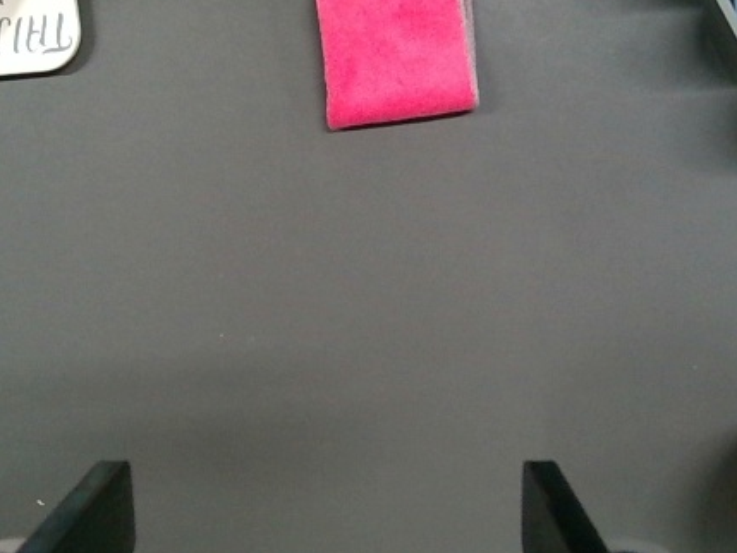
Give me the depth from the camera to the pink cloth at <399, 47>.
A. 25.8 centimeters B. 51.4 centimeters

B

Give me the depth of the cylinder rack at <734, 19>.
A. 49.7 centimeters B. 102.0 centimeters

A

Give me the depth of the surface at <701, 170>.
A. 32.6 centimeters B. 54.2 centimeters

B

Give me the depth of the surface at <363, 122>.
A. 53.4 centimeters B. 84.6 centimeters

A

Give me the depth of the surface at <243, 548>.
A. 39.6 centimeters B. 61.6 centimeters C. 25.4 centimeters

B

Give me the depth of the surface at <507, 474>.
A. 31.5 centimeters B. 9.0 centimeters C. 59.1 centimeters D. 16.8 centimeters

C

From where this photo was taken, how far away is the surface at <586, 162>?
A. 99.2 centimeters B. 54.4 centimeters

B

